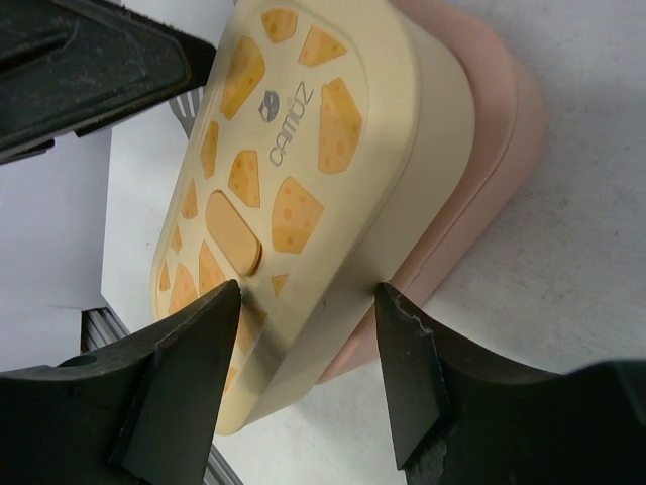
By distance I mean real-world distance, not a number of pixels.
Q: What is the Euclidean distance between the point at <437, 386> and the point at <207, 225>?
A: 121mm
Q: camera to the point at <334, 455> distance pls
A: 259mm
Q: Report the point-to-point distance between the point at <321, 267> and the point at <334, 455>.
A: 192mm
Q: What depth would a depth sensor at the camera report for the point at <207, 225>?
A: 165mm
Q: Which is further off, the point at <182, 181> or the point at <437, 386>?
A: the point at <182, 181>
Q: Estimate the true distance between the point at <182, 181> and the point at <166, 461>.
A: 130mm
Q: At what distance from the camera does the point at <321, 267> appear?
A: 118mm
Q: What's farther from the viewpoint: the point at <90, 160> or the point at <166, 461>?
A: the point at <90, 160>
